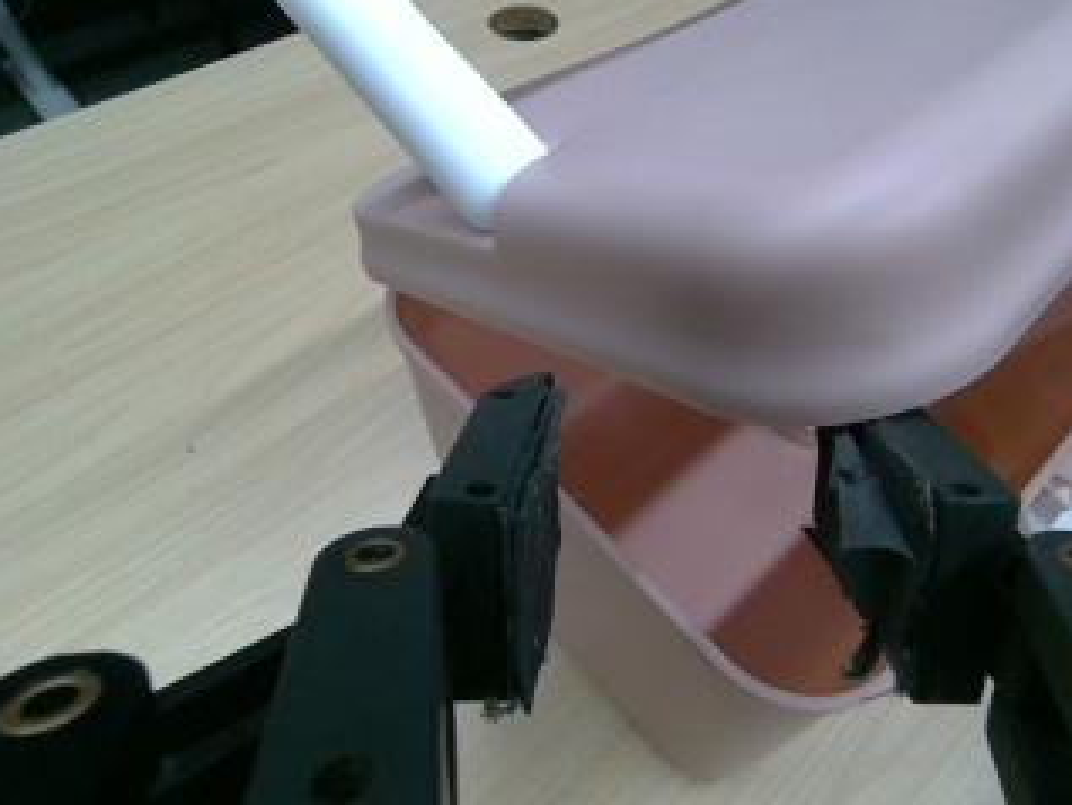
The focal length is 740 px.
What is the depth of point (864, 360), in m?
0.087
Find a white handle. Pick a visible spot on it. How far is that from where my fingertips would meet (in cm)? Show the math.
Where the fingertips would meet: pixel (691, 447), depth ≈ 11.4 cm
White handle: pixel (441, 109), depth ≈ 11.6 cm
Forward = object depth − fingertip depth = 11.6 − 11.4 = 0.2 cm
Right of the fingertips ≈ -3.9 cm
Down from the fingertips ≈ -5.3 cm
Total distance = √(forward² + right² + down²) = √(0.2² + (-3.9)² + (-5.3)²) = 6.6 cm
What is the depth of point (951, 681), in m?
0.078
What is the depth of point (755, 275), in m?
0.084
